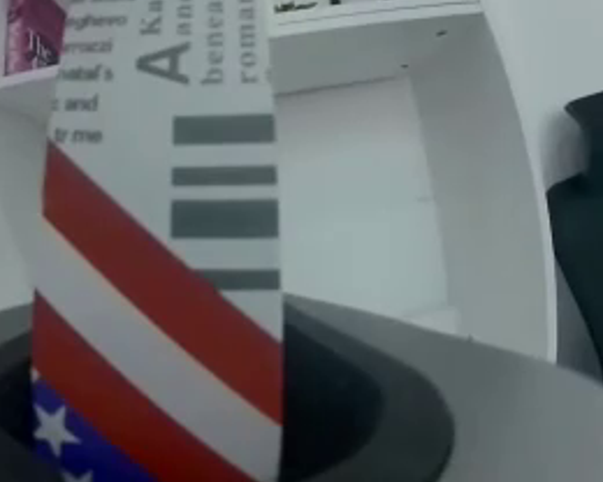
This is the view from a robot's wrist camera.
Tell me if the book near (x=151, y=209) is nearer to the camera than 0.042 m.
No

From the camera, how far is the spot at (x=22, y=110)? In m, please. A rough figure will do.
Approx. 0.38 m

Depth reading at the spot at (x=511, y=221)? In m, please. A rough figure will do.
Approx. 0.48 m

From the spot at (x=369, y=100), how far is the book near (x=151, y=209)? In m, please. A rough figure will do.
Approx. 0.62 m

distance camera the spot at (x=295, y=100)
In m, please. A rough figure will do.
Approx. 0.59 m

